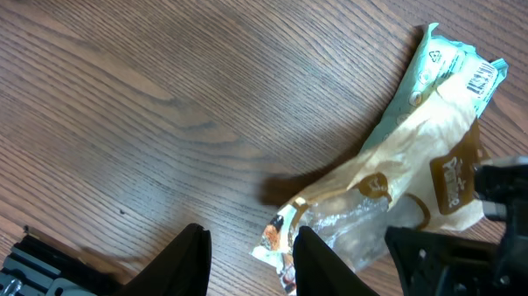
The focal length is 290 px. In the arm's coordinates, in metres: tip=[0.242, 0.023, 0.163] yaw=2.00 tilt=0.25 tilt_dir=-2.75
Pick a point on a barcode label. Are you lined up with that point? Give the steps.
Barcode label: at (482, 81)
Going straight down, the gripper lands at: (246, 137)
Gap right in the picture: about 0.192 m
Gap up in the picture: about 0.053 m
Picture right, in the arm's axes = (cos(yaw), sin(yaw)) = (cos(2.00), sin(2.00)) = (-0.416, 0.909)
Picture up, in the arm's axes = (-sin(yaw), cos(yaw)) = (-0.909, -0.416)
Move = gap right * picture right + gap up * picture up = 0.192 * (-0.416, 0.909) + 0.053 * (-0.909, -0.416) = (-0.128, 0.152) m
New position = tip + move = (0.242, 0.023) + (-0.128, 0.152) = (0.114, 0.175) m
Length of the move = sqrt((-0.128)^2 + 0.152^2) = 0.199 m
Lined up (within 0.02 m)? 0.199 >= 0.02, so no
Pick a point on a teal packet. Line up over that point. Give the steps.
Teal packet: at (445, 57)
Going straight down, the gripper lands at: (246, 137)
Gap right in the picture: about 0.162 m
Gap up in the picture: about 0.072 m
Picture right, in the arm's axes = (cos(yaw), sin(yaw)) = (cos(2.00), sin(2.00)) = (-0.416, 0.909)
Picture up, in the arm's axes = (-sin(yaw), cos(yaw)) = (-0.909, -0.416)
Move = gap right * picture right + gap up * picture up = 0.162 * (-0.416, 0.909) + 0.072 * (-0.909, -0.416) = (-0.133, 0.117) m
New position = tip + move = (0.242, 0.023) + (-0.133, 0.117) = (0.109, 0.140) m
Length of the move = sqrt((-0.133)^2 + 0.117^2) = 0.177 m
Lined up to begin with (within 0.02 m)? 0.177 >= 0.02, so no
